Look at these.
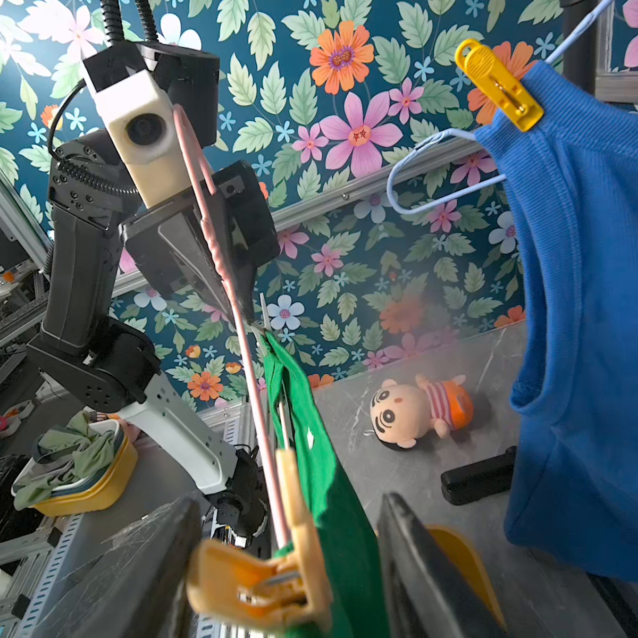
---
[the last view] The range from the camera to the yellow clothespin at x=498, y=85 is seven inches.
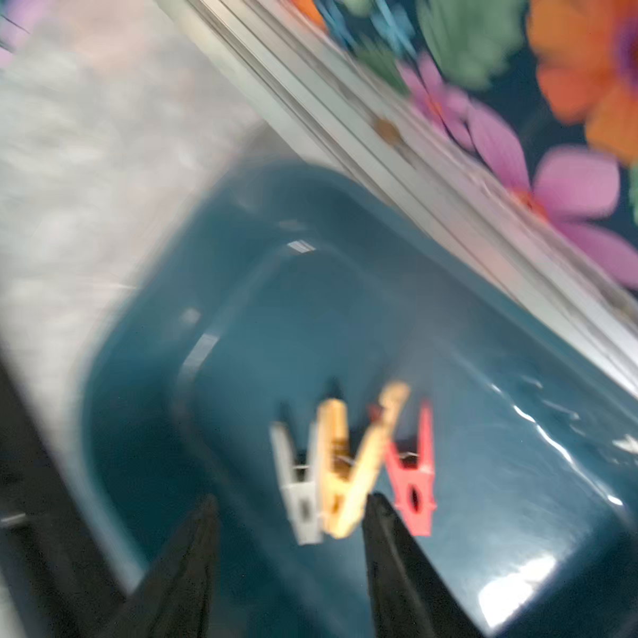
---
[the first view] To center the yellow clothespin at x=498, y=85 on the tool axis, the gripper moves four inches right and four inches up.
